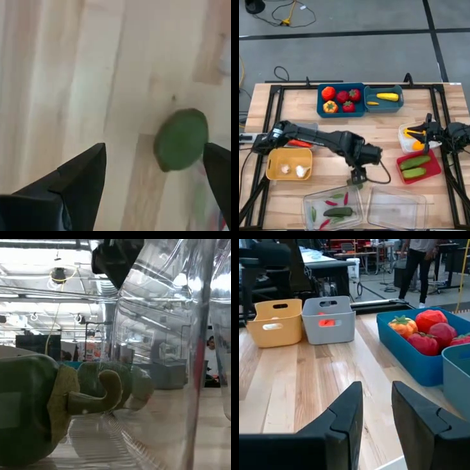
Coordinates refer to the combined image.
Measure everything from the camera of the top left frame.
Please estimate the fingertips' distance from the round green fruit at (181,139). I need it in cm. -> Roughly 11.8 centimetres
